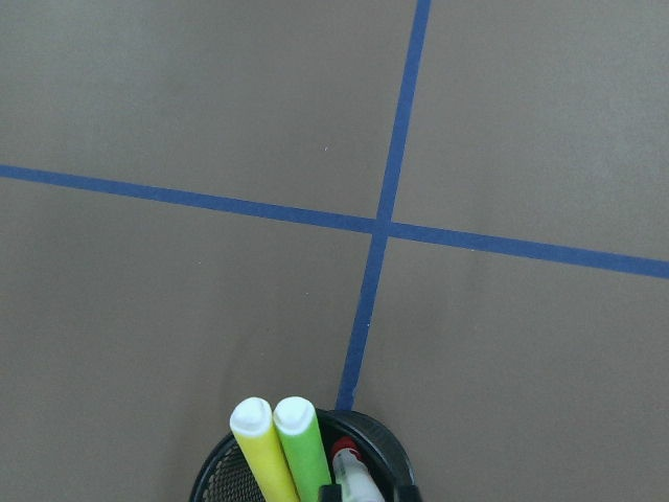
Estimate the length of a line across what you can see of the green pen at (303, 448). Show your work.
Real size: about 1.4 cm
Edges: (285, 453), (322, 444)
Size in pixels = sqrt((322 - 285)^2 + (453 - 444)^2) = 38 px
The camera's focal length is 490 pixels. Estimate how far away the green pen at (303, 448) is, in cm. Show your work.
Depth = focal length * real size / size in pixels = 490 * 1.4 / 38 = 18.1 cm
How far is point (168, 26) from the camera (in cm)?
39.6
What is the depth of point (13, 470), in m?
0.319
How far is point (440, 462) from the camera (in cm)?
26.8
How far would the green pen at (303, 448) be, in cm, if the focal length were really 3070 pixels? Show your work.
Depth = focal length * real size / size in pixels = 3070 * 1.4 / 38 = 113.1 cm
